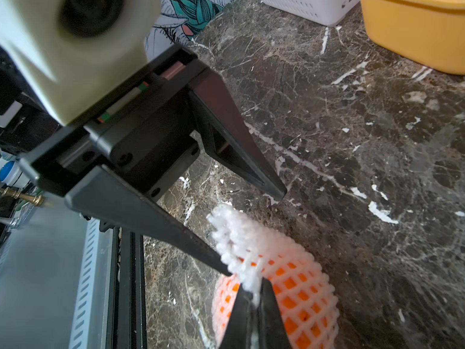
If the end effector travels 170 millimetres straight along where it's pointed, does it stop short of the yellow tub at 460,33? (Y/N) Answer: N
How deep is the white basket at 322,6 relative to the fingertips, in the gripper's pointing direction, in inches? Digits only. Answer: 9.0
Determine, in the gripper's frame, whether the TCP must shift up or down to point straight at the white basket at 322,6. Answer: up
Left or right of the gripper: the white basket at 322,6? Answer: right
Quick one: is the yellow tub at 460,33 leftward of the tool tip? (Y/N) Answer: N
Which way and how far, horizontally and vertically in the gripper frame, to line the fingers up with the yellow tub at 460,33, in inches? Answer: 5.4 right and 4.2 up
